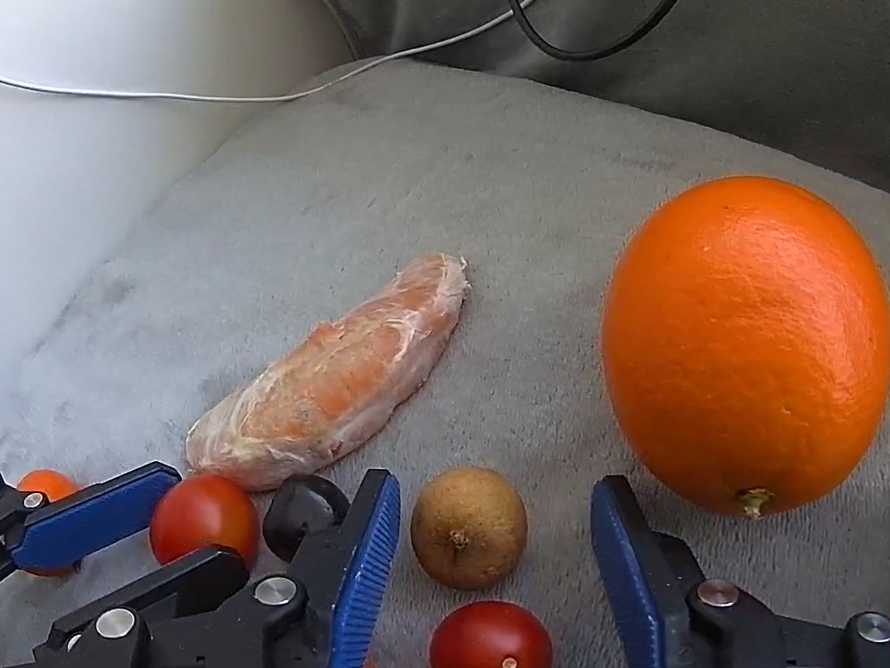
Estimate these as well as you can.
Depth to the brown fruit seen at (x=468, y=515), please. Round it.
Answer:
4 inches
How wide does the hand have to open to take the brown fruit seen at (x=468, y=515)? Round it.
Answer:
1 inch
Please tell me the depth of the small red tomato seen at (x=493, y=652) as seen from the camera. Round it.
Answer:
4 inches
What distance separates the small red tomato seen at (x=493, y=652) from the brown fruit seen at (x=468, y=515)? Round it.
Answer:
1 inch
